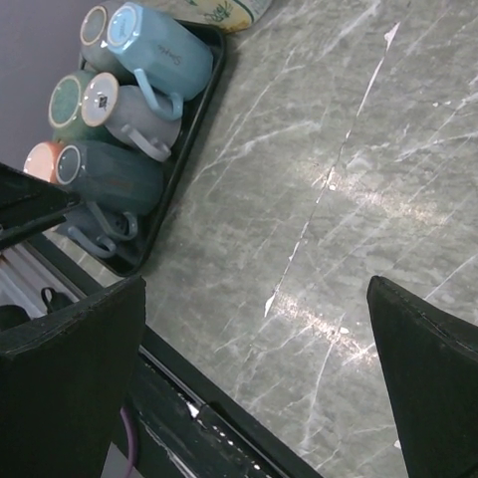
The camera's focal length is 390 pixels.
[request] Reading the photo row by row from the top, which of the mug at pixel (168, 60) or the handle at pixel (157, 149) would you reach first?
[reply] the mug
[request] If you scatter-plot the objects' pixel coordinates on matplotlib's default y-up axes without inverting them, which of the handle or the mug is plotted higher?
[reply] the handle
